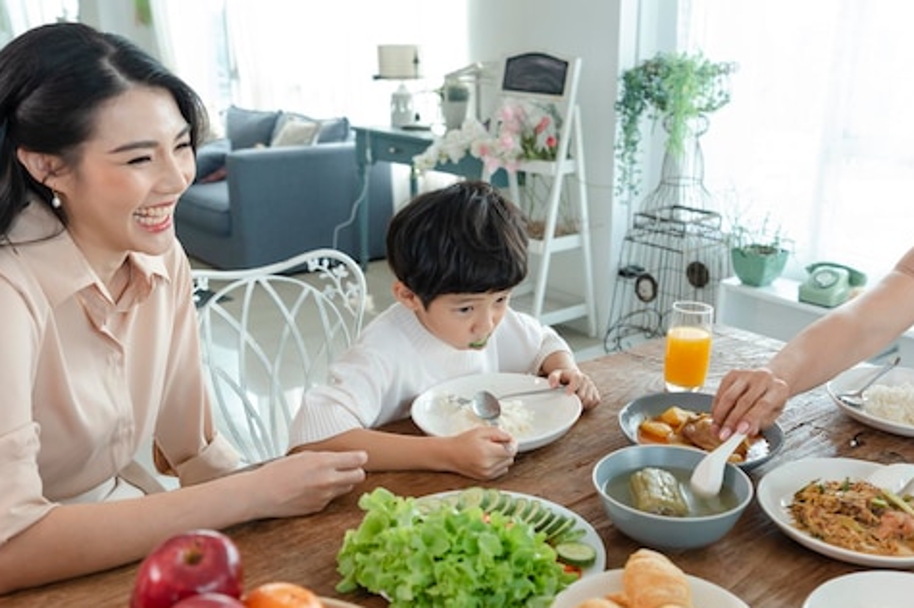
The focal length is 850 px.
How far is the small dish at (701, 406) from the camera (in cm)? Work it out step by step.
Opposite edges: (623, 407), (782, 446)
Physical span across the view ≈ 27.4 cm
Apparent span = sqrt((782 - 623)^2 + (446 - 407)^2) = 164 px
Depth = focal length * physical span / apparent span = 850 * 27.4 / 164 = 142.0 cm
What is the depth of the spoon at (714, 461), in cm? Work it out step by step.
Opposite edges: (736, 432), (703, 497)
Physical span across the view ≈ 9.4 cm
Apparent span = sqrt((736 - 703)^2 + (497 - 432)^2) = 73 px
Depth = focal length * physical span / apparent span = 850 * 9.4 / 73 = 109.5 cm
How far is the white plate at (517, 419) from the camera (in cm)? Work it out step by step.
Opposite edges: (421, 394), (575, 424)
Physical span across the view ≈ 26.4 cm
Apparent span = sqrt((575 - 421)^2 + (424 - 394)^2) = 157 px
Depth = focal length * physical span / apparent span = 850 * 26.4 / 157 = 142.9 cm
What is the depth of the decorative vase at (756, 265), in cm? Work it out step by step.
Opposite edges: (730, 257), (788, 257)
Physical span across the view ≈ 24.5 cm
Apparent span = 788 - 730 = 58 px
Depth = focal length * physical span / apparent span = 850 * 24.5 / 58 = 359.1 cm
